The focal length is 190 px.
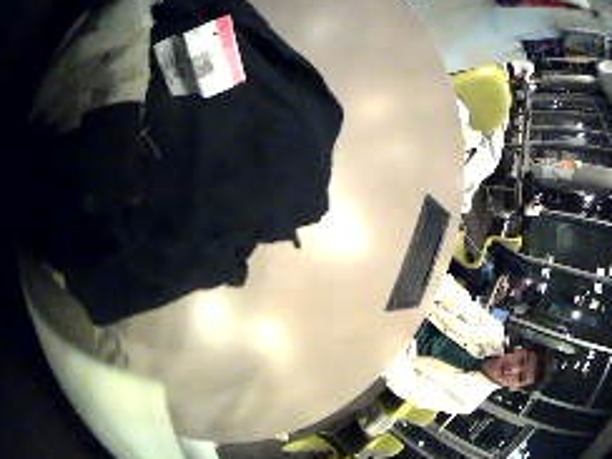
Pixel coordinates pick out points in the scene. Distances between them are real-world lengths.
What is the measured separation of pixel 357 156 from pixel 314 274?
0.497 ft

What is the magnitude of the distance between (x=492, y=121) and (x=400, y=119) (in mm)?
666

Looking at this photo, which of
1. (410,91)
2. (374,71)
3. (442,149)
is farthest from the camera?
(442,149)

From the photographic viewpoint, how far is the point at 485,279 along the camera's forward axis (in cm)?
146.6

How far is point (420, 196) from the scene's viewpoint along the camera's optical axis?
28.1 centimetres

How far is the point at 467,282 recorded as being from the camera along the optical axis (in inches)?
67.42

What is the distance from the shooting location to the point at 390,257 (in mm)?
280

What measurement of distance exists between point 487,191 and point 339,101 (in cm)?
342.9

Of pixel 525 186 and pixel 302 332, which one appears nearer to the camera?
pixel 302 332

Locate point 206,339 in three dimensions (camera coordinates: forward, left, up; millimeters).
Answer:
(188, 116, -122)

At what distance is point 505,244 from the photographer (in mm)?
1364

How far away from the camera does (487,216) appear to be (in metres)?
2.391

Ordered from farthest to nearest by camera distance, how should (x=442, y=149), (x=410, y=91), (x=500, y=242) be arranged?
(x=500, y=242), (x=442, y=149), (x=410, y=91)

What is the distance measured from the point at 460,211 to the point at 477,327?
0.555 metres

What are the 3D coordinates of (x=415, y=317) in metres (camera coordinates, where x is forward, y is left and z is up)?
(0.381, -0.249, -0.219)

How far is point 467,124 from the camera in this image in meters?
0.424

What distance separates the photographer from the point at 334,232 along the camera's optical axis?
223 mm

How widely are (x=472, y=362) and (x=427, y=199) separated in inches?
30.57

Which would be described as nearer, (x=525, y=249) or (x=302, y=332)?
(x=302, y=332)

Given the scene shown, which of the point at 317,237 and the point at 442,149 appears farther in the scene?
the point at 442,149

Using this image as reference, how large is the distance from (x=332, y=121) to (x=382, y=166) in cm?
9.7

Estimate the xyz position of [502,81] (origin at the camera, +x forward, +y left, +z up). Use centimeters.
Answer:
(25.4, -57.8, 46.4)

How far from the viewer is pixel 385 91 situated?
7.84 inches
